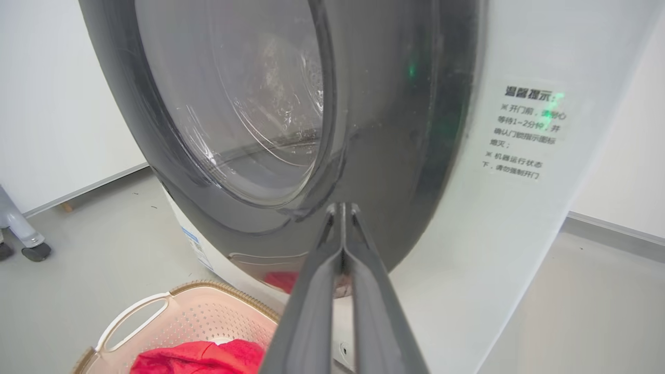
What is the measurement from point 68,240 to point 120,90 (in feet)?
2.298

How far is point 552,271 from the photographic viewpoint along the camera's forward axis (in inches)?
22.60

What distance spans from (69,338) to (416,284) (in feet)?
2.223

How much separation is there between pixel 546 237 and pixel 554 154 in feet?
0.174

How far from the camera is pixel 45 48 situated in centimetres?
68.3

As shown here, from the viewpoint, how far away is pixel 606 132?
112mm

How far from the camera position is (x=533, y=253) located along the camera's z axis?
158 mm

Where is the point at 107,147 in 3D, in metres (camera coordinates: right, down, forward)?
(-0.793, -0.199, 0.892)

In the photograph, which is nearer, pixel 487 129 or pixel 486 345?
pixel 487 129

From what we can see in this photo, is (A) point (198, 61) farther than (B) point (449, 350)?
Yes

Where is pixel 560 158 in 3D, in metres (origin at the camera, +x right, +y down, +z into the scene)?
(0.117, -0.023, 0.126)

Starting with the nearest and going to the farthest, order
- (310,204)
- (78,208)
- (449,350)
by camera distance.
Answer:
(310,204) → (449,350) → (78,208)

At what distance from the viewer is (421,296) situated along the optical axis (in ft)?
0.769

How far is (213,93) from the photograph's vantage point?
333 mm

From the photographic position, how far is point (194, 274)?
619mm

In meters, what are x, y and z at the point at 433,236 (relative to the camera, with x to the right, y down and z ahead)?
(0.078, 0.024, 0.194)

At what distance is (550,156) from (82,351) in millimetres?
741

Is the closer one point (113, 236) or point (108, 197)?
point (113, 236)

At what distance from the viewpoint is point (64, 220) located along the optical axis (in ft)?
2.696

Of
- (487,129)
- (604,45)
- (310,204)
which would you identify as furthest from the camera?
(310,204)

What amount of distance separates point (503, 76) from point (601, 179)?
701 mm

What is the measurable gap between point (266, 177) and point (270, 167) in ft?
0.055

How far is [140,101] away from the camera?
329 mm
